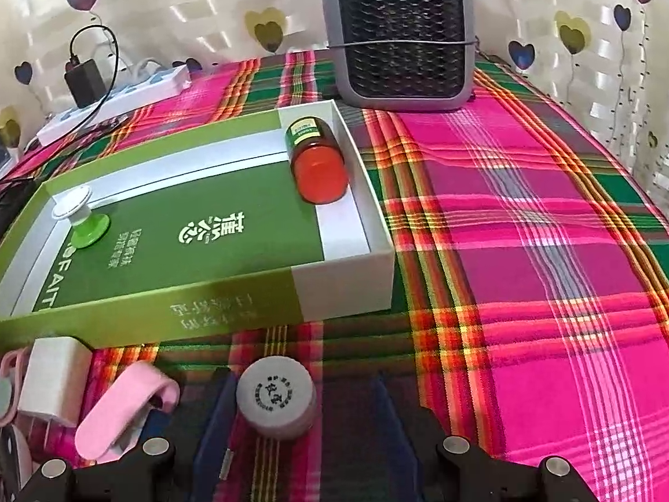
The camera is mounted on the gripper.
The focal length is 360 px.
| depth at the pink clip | 11 centimeters |
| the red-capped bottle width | 3 centimeters |
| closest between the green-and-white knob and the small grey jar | The small grey jar |
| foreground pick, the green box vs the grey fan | The green box |
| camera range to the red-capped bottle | 18 centimeters |
